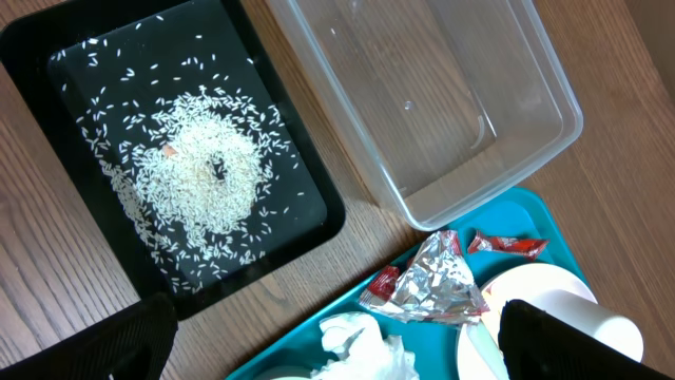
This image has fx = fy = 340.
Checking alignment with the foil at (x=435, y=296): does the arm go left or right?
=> right
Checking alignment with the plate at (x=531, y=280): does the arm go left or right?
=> right
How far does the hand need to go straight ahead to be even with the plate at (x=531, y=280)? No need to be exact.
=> 22 cm
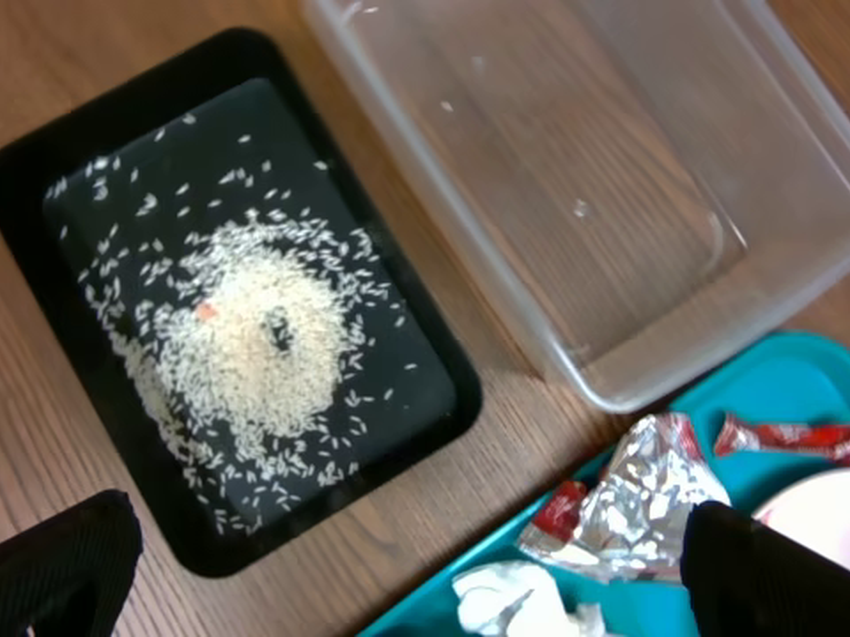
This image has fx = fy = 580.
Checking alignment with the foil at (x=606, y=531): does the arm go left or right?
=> right
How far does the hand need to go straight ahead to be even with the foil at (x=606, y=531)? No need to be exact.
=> 15 cm
